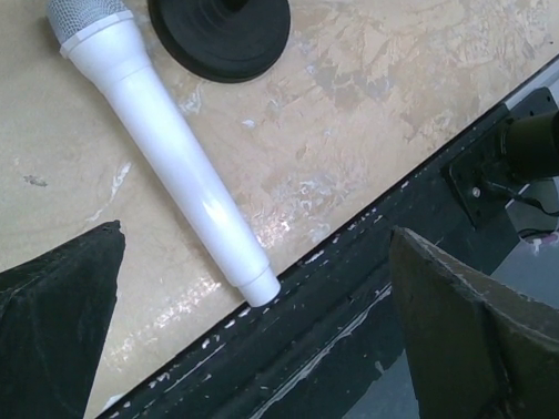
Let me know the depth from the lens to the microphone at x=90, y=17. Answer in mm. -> 269 mm.
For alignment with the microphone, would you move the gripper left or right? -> Should be left.
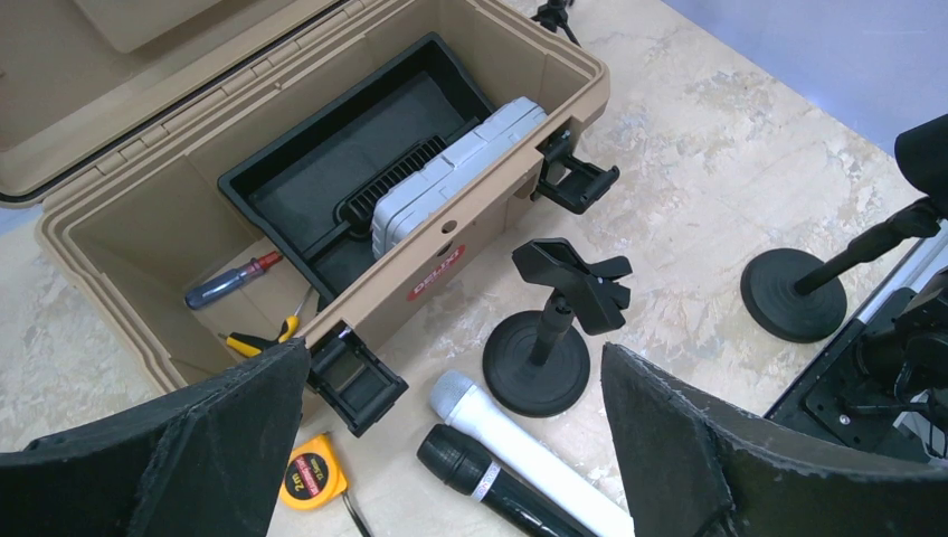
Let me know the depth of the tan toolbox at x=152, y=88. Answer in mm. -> 397 mm.
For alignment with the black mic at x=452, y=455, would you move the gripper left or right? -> Should be left.
